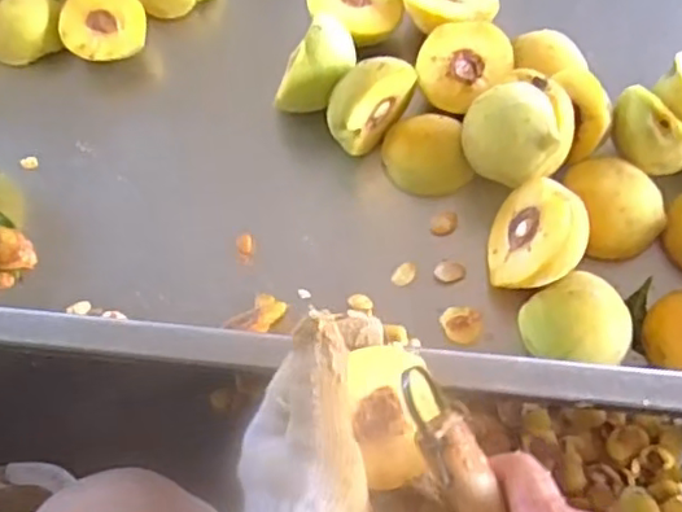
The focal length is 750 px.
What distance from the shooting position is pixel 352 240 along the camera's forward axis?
48.9cm

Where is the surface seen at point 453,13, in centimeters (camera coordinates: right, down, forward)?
(7.7, -16.6, 51.5)

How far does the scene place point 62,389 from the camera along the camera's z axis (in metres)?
0.891

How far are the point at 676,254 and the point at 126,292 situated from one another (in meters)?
0.347

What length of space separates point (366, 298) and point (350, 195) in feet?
0.254

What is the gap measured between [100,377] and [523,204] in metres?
0.629

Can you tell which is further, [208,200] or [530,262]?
[208,200]

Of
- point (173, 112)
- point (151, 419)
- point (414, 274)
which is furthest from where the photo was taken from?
point (151, 419)

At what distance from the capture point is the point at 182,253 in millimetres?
486

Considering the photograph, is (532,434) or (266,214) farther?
(532,434)

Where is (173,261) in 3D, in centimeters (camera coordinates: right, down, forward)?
(-10.8, 0.3, 48.5)

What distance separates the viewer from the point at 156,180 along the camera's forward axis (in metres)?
0.507

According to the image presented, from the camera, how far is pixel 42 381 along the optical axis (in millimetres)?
883

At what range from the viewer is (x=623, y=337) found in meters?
0.433

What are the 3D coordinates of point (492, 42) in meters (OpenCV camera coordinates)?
(0.102, -0.145, 0.507)

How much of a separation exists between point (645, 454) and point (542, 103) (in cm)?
36.4

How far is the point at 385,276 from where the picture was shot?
47.9 centimetres

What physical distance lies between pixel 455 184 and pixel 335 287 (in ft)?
0.347

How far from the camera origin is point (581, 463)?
655 millimetres

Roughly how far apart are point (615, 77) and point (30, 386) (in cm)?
71.2

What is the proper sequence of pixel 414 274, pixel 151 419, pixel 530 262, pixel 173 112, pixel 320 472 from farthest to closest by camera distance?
pixel 151 419, pixel 173 112, pixel 414 274, pixel 530 262, pixel 320 472

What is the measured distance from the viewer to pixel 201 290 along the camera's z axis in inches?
18.69

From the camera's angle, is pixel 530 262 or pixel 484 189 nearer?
pixel 530 262
